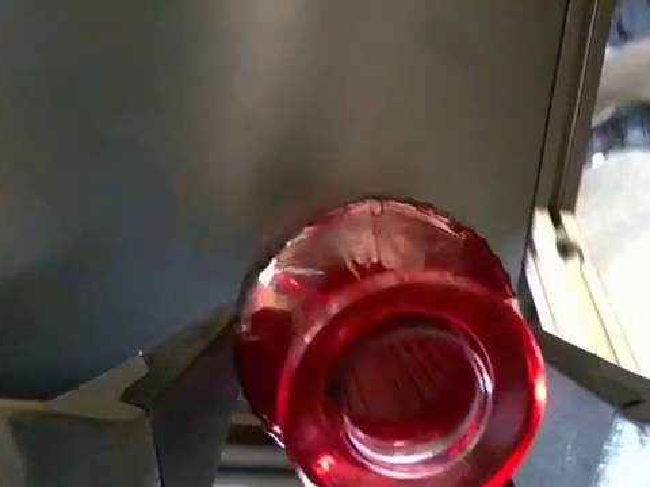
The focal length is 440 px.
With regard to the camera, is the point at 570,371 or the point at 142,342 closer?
the point at 570,371

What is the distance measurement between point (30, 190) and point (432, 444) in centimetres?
17.5

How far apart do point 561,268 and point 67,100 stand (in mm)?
205

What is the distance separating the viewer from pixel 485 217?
0.626ft

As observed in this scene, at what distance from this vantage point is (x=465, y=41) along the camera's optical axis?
0.583 feet

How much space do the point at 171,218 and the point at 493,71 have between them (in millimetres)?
145

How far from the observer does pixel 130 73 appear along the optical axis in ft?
0.550

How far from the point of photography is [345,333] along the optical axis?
0.073 meters

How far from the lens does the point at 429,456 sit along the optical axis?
76 millimetres

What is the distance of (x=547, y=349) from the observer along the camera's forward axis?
7.8 cm

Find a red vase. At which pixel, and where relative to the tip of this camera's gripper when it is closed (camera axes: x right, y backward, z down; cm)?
[392, 353], offset (0.3, 3.5, -0.1)

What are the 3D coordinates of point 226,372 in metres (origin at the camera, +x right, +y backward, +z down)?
(-0.019, -0.086, 0.026)

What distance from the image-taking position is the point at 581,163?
19.0cm

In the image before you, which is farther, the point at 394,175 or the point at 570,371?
the point at 394,175

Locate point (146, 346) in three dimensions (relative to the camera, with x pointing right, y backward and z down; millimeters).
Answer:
(-76, -186, 44)

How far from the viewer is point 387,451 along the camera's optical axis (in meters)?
0.076

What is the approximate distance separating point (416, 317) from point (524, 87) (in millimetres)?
151

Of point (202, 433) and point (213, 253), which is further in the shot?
point (213, 253)
